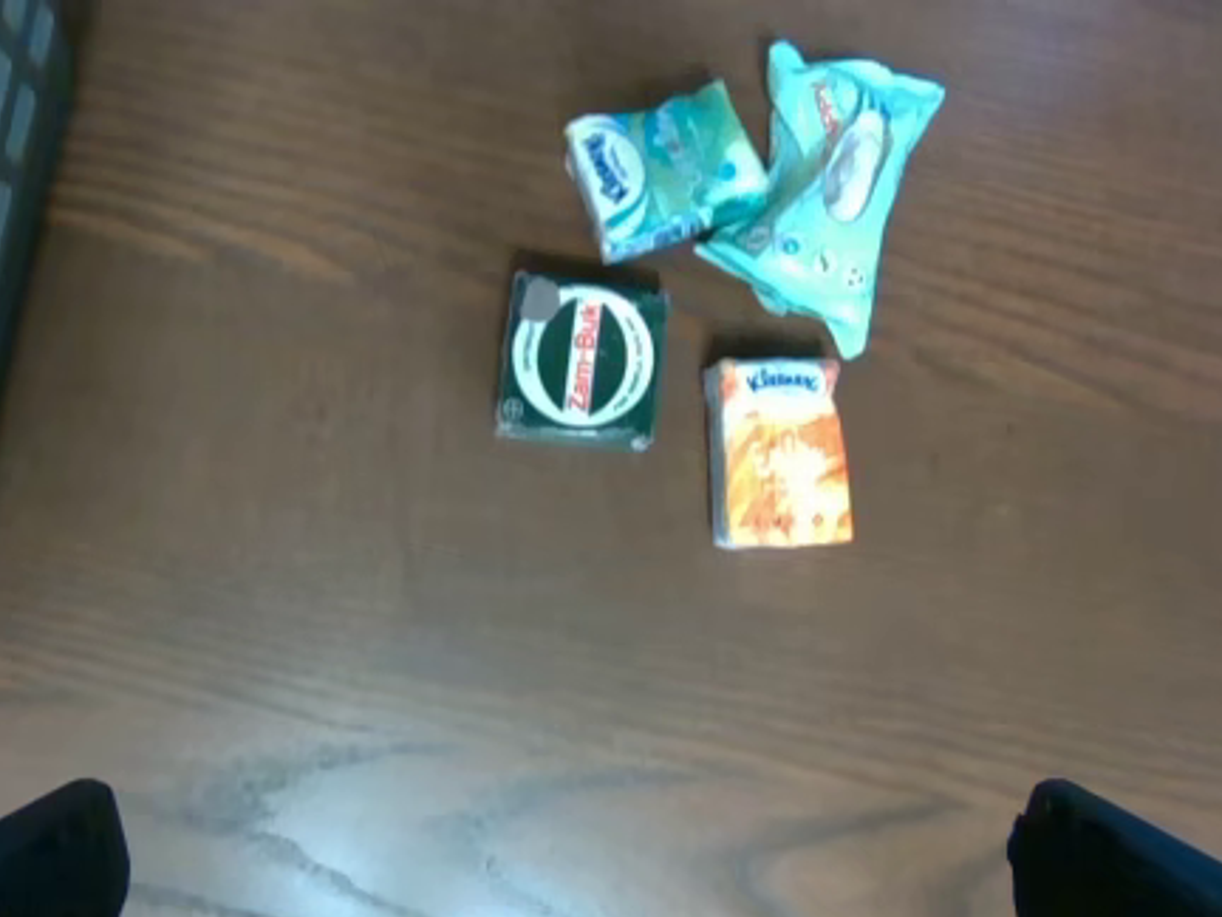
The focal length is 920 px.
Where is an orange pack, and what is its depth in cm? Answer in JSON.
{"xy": [776, 428], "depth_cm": 35.7}
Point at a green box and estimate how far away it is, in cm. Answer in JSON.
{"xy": [589, 326], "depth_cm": 36.2}
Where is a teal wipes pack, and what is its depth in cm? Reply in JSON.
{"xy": [852, 111], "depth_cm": 36.4}
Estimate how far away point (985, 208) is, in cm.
40.7
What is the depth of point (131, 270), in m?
0.371
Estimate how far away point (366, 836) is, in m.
0.365
